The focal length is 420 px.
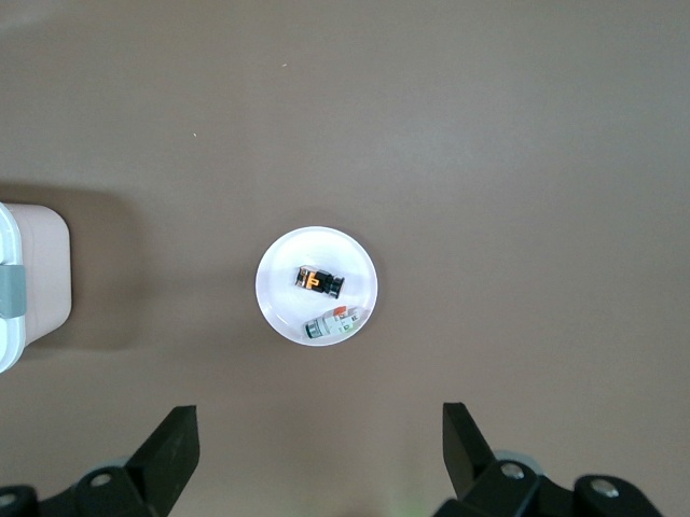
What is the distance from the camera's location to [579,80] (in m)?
0.599

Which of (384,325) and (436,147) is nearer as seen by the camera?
(436,147)

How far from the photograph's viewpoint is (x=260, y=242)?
2.110 feet

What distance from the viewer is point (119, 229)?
644mm

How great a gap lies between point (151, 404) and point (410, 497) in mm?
459

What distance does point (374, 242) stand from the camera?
2.098 ft

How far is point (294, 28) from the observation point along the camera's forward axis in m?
0.597

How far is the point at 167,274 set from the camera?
652 mm

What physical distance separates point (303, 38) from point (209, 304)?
0.424 metres

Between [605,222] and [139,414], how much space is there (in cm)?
80.2

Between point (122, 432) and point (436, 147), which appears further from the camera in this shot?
point (122, 432)

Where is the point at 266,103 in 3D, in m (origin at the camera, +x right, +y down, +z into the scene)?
(-0.119, -0.230, 0.613)

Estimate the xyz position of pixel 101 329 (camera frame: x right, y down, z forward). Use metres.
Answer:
(-0.395, 0.111, 0.667)

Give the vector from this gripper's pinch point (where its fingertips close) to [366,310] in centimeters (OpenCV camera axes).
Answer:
(4.0, 1.8, 47.7)

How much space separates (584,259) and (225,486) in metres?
0.692

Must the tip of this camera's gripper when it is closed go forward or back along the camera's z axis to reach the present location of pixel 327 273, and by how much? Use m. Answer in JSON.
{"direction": "forward", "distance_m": 0.477}

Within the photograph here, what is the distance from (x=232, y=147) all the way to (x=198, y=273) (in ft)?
0.659

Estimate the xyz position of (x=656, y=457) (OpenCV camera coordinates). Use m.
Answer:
(0.508, 0.324, 0.680)

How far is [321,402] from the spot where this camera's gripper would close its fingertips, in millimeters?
542

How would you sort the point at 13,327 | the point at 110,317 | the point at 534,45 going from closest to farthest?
the point at 13,327 → the point at 534,45 → the point at 110,317

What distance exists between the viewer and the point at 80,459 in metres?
0.700

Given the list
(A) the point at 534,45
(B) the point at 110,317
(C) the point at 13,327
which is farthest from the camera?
(B) the point at 110,317

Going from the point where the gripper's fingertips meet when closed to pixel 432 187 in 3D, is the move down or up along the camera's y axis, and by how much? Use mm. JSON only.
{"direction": "up", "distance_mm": 168}

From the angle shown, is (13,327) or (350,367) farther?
(350,367)

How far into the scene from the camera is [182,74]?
60.9cm

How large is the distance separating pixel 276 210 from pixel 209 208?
0.103m

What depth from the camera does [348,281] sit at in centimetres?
64.5
